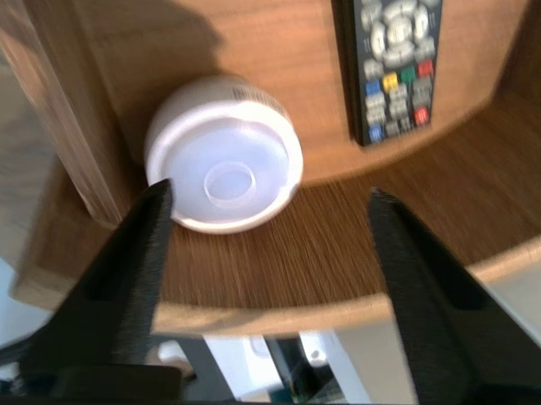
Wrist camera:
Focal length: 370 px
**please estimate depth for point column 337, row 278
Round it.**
21 cm

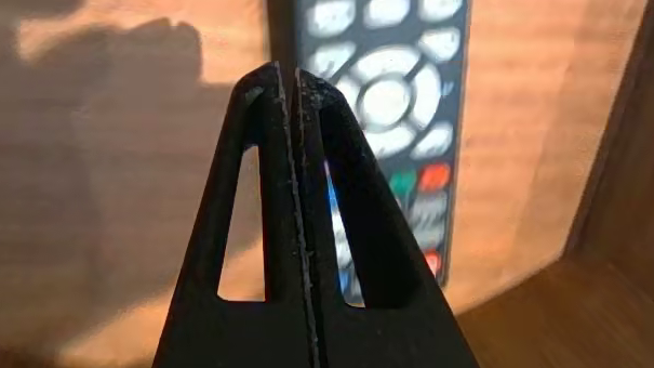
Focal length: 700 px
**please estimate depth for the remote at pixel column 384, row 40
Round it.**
19 cm

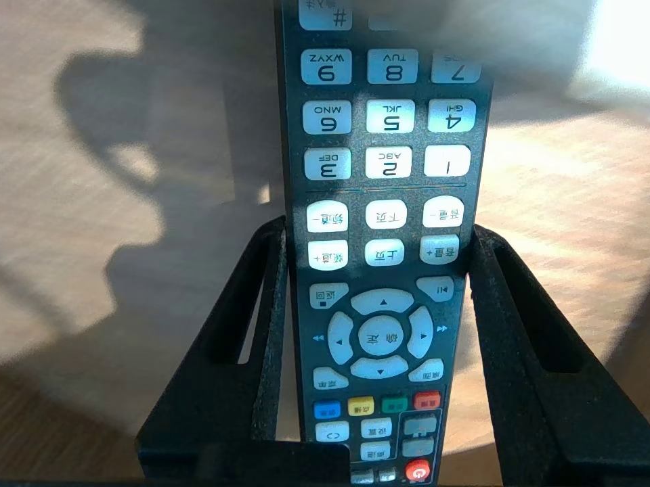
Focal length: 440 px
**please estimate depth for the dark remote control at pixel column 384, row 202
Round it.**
12 cm

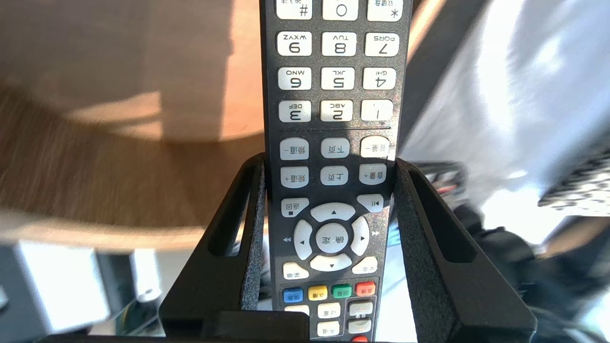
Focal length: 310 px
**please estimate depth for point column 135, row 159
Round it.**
24 cm

